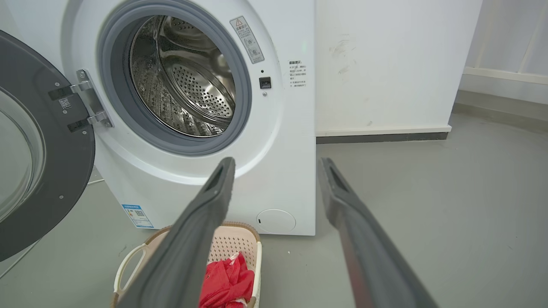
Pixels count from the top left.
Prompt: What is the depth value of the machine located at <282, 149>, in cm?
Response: From where the picture was taken, the machine located at <282, 149> is about 47.9 cm away.

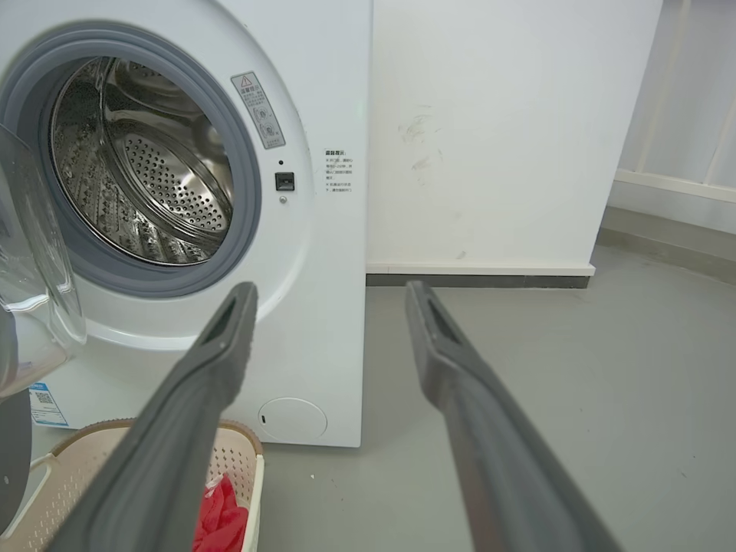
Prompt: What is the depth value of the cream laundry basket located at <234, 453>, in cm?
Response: From where the picture was taken, the cream laundry basket located at <234, 453> is about 54.9 cm away.

